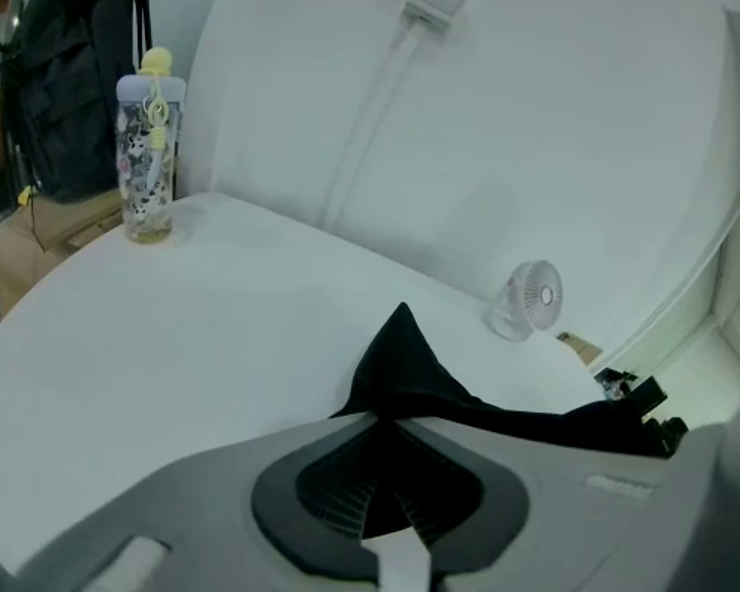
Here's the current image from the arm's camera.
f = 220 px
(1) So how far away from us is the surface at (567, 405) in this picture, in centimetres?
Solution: about 35.1 centimetres
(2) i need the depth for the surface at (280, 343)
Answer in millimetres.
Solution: about 238 millimetres
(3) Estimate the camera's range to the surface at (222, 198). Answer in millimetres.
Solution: about 425 millimetres
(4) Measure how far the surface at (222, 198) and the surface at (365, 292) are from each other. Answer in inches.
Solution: about 14.9 inches
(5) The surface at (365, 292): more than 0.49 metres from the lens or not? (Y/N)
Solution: N
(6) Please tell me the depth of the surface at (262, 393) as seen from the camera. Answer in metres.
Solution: about 0.189 metres
